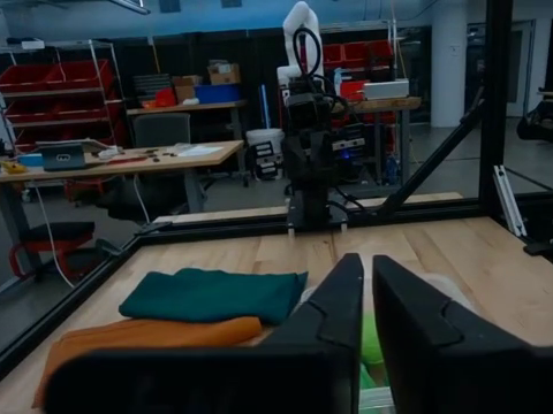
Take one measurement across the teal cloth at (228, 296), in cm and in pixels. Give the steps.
Physical span ~ 24.1 cm
Opposite edges: (131, 292), (299, 299)
Span in pixels = sqrt((299 - 131)**2 + (299 - 292)**2) = 168 px
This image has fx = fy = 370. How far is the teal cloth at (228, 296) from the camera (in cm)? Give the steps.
Depth = focal length * physical span / span in pixels = 370 * 24.1 / 168 = 53.1 cm
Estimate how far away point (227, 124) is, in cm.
419.7
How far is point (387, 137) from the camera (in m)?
3.399
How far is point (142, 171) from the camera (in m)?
2.088
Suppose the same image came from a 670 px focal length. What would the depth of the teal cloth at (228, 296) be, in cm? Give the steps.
Depth = focal length * physical span / span in pixels = 670 * 24.1 / 168 = 96.1 cm
